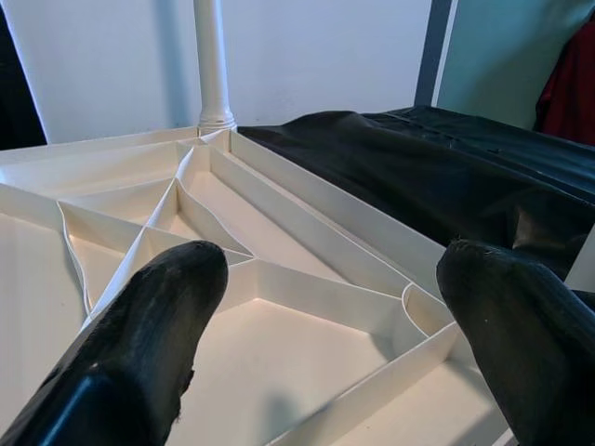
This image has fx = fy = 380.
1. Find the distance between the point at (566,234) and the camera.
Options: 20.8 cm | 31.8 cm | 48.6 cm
31.8 cm
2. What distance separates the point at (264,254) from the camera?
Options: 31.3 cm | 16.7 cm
31.3 cm
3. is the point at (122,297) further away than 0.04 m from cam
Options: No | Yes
Yes
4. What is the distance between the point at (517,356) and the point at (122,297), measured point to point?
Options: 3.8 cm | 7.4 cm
7.4 cm
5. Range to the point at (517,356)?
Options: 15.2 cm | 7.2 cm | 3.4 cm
7.2 cm
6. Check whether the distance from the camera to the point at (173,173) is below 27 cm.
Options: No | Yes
No
